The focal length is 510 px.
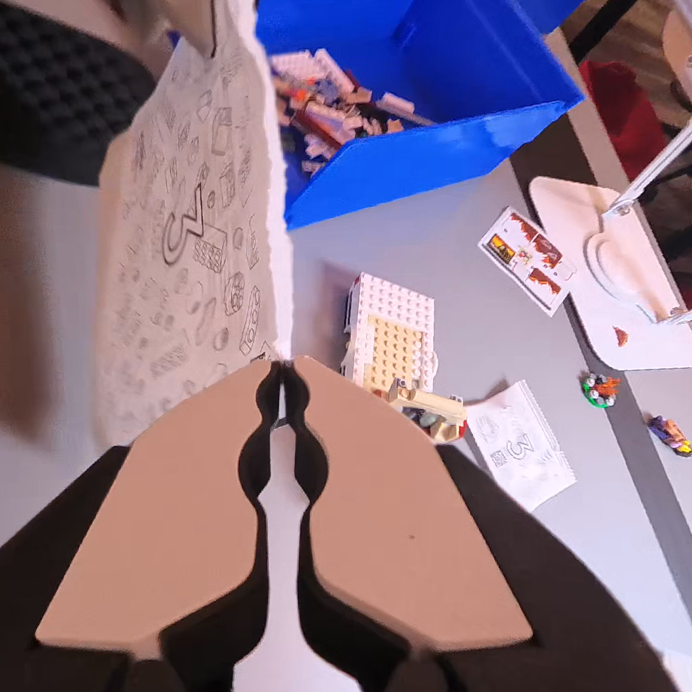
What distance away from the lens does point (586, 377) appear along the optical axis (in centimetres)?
49.2

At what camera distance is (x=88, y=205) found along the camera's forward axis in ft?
1.11

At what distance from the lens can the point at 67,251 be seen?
316 mm

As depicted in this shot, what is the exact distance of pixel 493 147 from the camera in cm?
48.6

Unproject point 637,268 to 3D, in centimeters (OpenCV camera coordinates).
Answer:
(30.4, -7.6, 60.1)

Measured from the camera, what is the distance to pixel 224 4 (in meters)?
0.20

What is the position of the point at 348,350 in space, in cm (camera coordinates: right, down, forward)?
(-0.1, 0.6, 36.4)

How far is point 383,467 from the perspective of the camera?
0.297ft

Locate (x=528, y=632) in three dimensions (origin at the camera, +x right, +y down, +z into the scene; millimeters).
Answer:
(23, 37, 64)

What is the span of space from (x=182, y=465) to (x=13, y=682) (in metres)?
0.04

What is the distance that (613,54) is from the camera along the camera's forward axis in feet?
9.84

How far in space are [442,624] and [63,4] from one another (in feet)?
1.68

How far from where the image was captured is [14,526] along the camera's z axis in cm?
23.4

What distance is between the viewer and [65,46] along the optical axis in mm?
361
